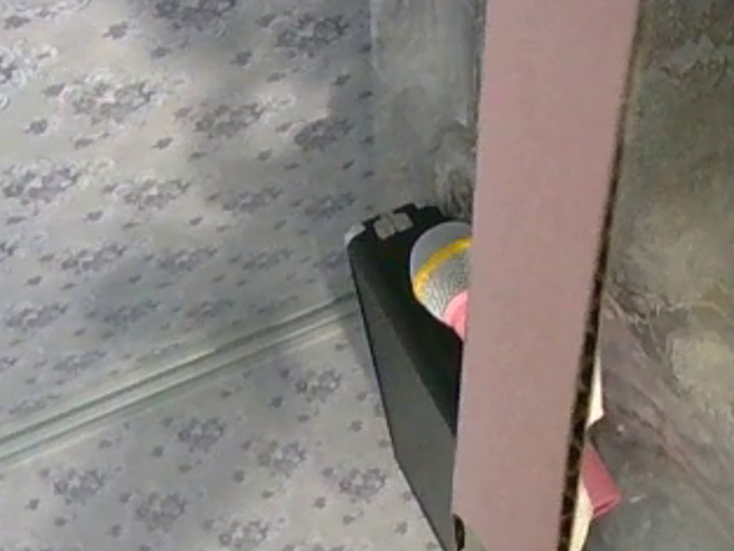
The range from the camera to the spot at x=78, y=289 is 76.6 cm.
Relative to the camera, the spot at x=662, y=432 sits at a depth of 38.5 cm.
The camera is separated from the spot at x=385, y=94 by 61.5 cm.
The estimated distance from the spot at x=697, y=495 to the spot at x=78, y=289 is 54.8 cm.
